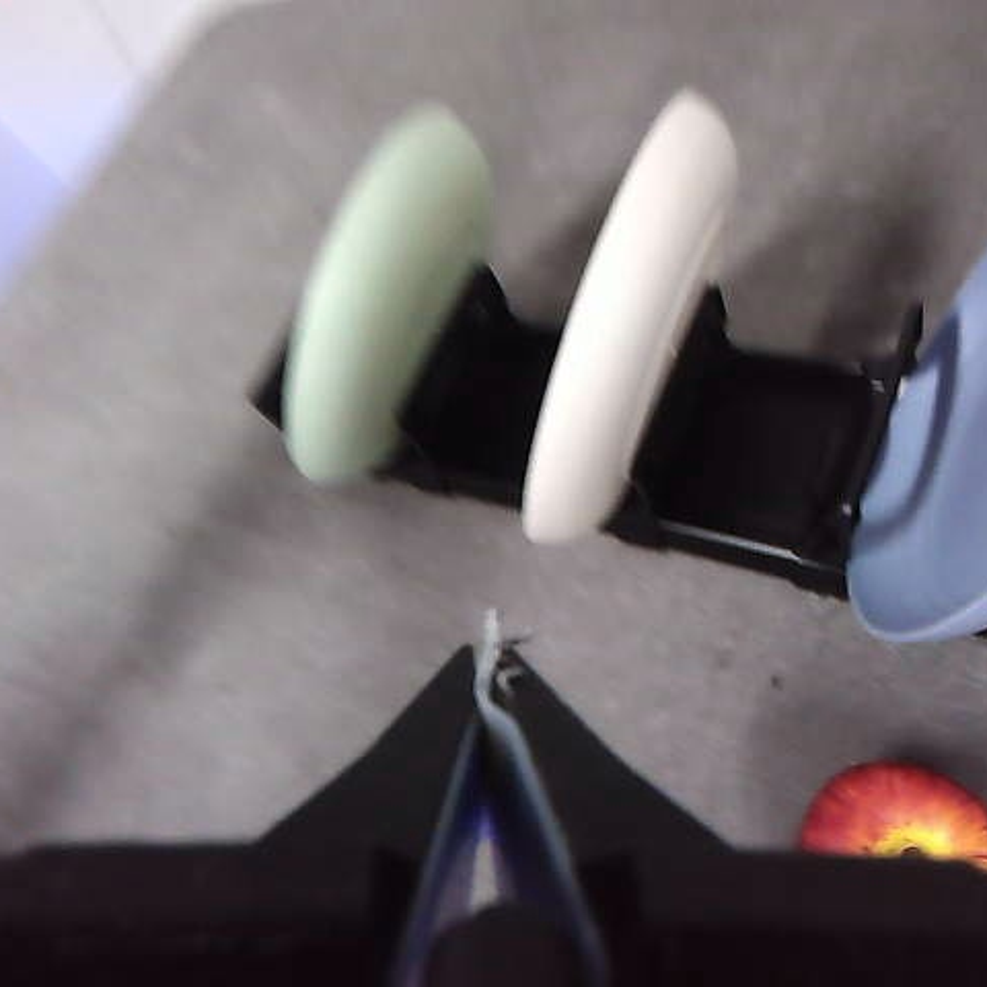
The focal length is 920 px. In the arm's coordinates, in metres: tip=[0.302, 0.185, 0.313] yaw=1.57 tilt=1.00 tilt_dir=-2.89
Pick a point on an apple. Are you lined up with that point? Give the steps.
Apple: pixel (887, 807)
Where the gripper would land, going straight down: (755, 948)
Error right in the image: about 0.056 m
Error up in the image: about 0.035 m
Image right, in the arm's axes = (cos(yaw), sin(yaw)) = (cos(1.57), sin(1.57)) = (0.001, 1.000)
Image up, in the arm's axes = (-sin(yaw), cos(yaw)) = (-1.000, 0.001)
Move = error right * image right + error up * image up = 0.056 * (0.001, 1.000) + 0.035 * (-1.000, 0.001) = (-0.035, 0.056) m
New position = tip + move = (0.302, 0.185) + (-0.035, 0.056) = (0.267, 0.241) m
Length of the move = sqrt((-0.035)^2 + 0.056^2) = 0.066 m
Lined up (within 0.02 m)? 0.066 >= 0.02, so no
